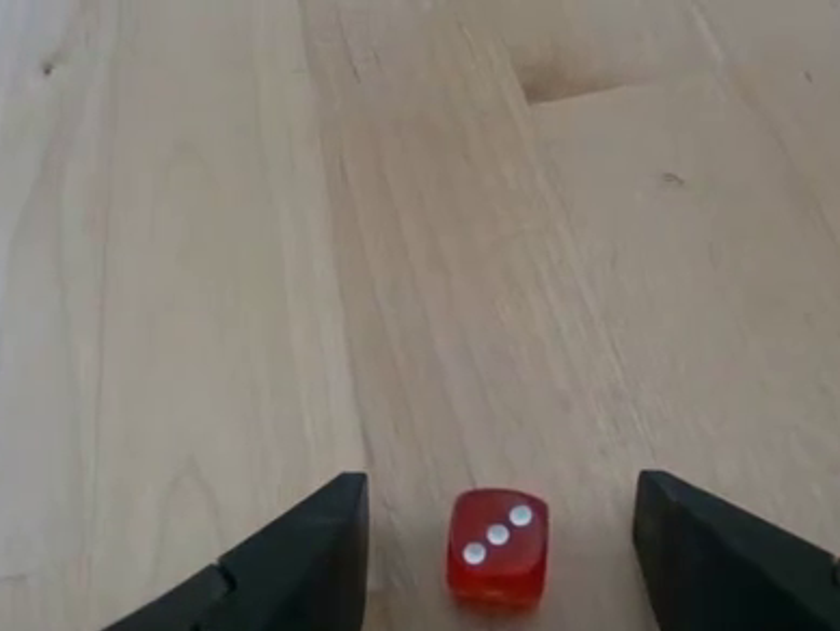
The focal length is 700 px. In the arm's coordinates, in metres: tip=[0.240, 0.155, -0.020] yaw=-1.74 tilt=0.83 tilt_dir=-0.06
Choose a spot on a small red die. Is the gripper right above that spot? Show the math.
Small red die: pixel (497, 545)
Where the gripper would land: (514, 502)
Offset right in the image ~ -0.003 m
Offset up in the image ~ -0.009 m
Image right, in the arm's axes = (cos(yaw), sin(yaw)) = (cos(-1.74), sin(-1.74)) = (-0.168, -0.986)
Image up, in the arm's axes = (-sin(yaw), cos(yaw)) = (0.986, -0.168)
Move = offset right * image right + offset up * image up = -0.003 * (-0.168, -0.986) + (-0.009) * (0.986, -0.168) = (-0.008, 0.004) m
Goal = tip + move = (0.240, 0.155) + (-0.008, 0.004) = (0.232, 0.159) m
Distance to move = sqrt((-0.008)**2 + 0.004**2) = 0.009 m
Lined up (within 0.02 m)? 0.009 < 0.02, so yes
